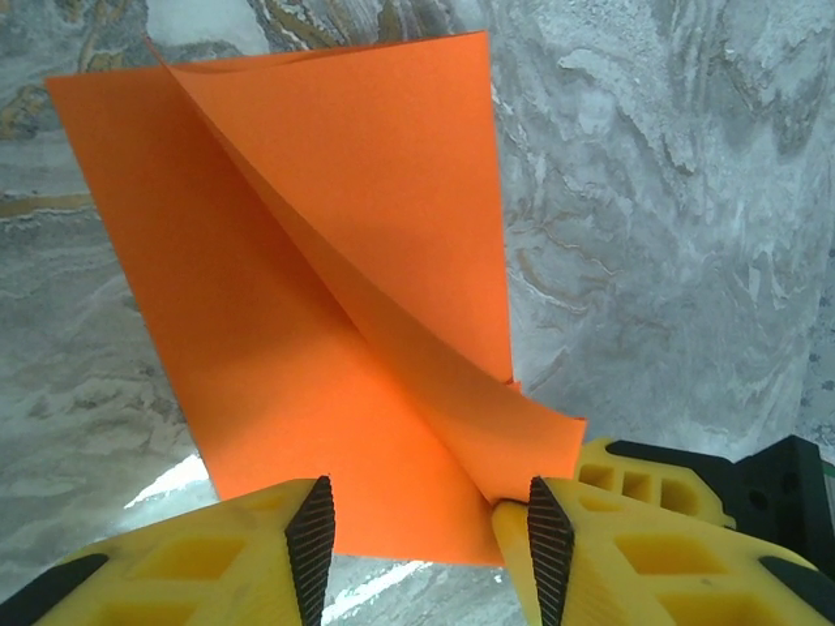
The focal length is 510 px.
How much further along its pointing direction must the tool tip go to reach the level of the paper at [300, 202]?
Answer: About 3.8 cm.
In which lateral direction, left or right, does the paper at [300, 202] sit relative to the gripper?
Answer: Left.
